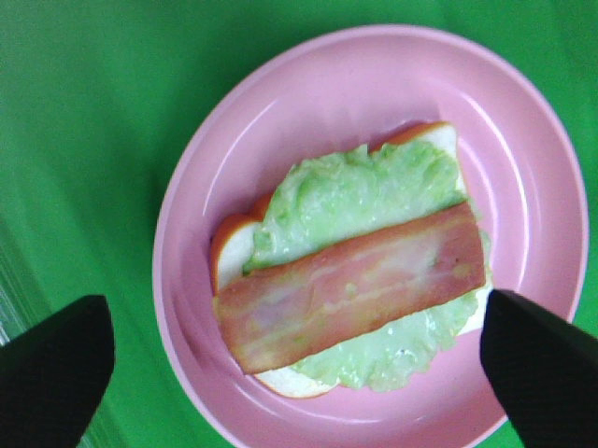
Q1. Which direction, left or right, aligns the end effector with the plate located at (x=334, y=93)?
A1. right

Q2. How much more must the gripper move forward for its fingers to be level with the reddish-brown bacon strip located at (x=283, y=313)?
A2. 0.070 metres

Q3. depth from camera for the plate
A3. 0.215 metres

